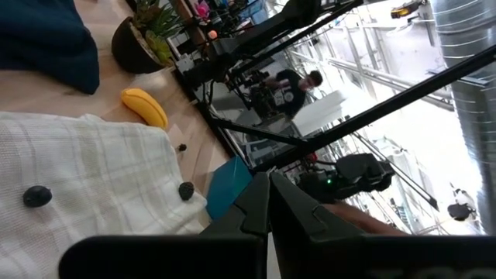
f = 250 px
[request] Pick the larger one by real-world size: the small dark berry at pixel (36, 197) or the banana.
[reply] the banana
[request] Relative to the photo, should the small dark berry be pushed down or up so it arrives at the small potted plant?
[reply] up
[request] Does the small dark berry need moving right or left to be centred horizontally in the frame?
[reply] right
